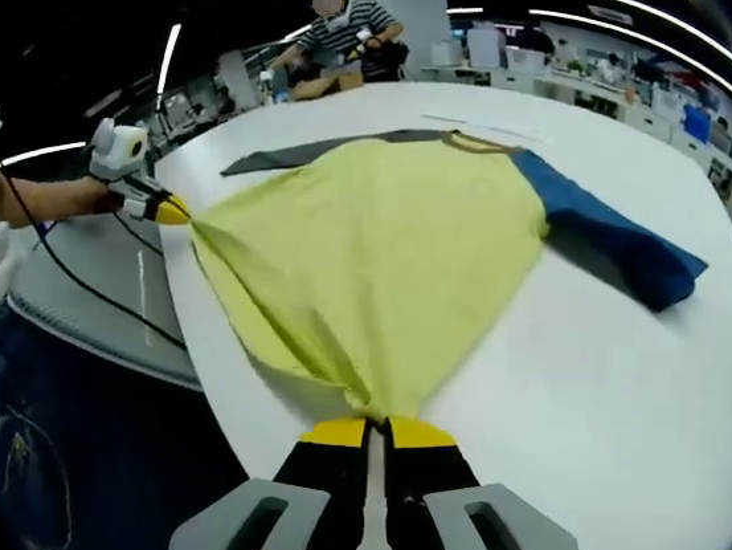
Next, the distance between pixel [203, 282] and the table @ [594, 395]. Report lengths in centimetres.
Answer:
Looks like 33.5 centimeters.
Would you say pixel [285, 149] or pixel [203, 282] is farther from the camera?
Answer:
Pixel [285, 149] is more distant.
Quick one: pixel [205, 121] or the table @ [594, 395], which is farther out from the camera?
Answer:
That's pixel [205, 121].
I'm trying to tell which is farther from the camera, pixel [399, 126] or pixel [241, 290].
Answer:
Pixel [399, 126], by depth.
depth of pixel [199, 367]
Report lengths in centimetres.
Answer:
Roughly 18.2 centimeters from the viewpoint.
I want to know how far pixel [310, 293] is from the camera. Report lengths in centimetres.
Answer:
Roughly 20.2 centimeters from the viewpoint.
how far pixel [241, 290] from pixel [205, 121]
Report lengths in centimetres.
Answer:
Straight line: 490.5 centimeters.
